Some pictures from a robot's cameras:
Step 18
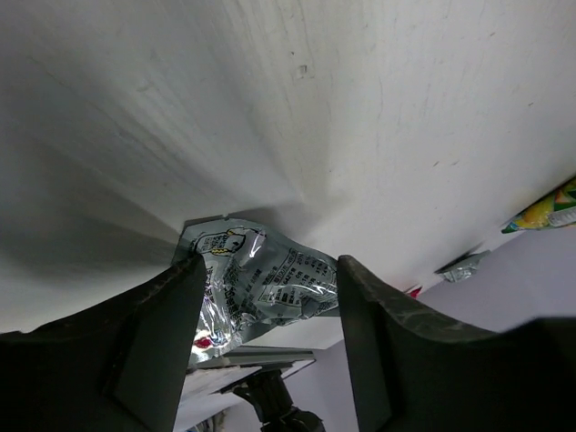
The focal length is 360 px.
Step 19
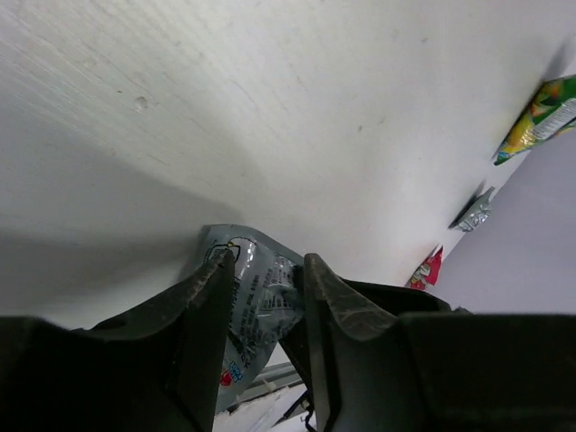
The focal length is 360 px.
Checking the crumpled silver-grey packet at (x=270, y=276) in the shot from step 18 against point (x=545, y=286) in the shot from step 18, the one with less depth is the crumpled silver-grey packet at (x=270, y=276) in the shot from step 18.
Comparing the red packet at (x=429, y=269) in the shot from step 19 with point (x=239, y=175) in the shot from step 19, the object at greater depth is the red packet at (x=429, y=269) in the shot from step 19.
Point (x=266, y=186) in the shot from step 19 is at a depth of 6.4 inches.
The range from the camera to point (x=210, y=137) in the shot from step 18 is 3.8 inches.
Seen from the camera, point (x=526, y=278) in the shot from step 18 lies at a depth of 31.1 inches.
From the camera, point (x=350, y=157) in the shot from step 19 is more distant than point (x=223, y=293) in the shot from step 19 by 3.1 inches.
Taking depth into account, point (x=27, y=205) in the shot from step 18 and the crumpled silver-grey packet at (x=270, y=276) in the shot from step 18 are 3.7 inches apart.
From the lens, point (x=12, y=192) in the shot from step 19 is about 3.5 inches away.
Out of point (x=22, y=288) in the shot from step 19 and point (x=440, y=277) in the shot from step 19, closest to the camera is point (x=22, y=288) in the shot from step 19.
